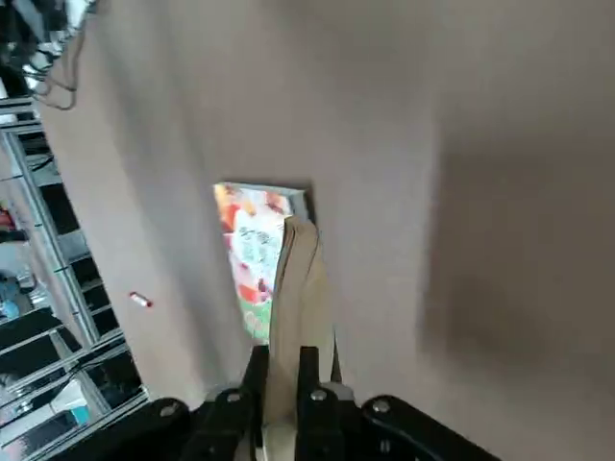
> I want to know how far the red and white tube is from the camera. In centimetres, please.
102.5 centimetres from the camera.
